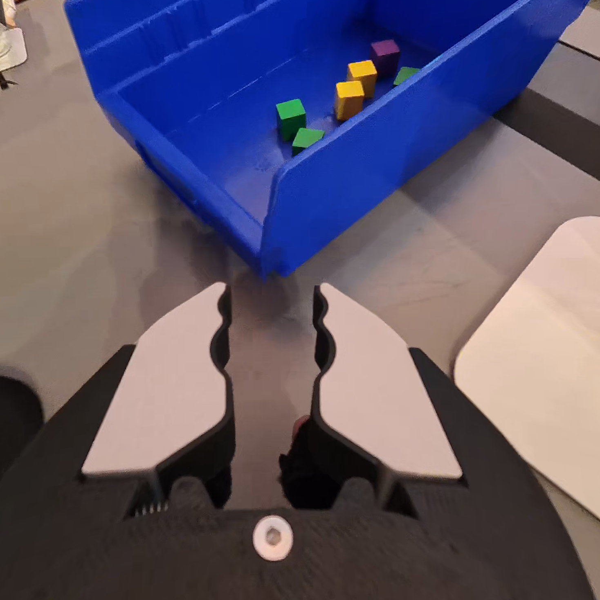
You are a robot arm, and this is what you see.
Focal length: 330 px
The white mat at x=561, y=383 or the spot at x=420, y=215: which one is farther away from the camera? The spot at x=420, y=215
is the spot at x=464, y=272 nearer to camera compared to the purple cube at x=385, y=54 Yes
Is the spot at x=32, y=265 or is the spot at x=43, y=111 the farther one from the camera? The spot at x=43, y=111
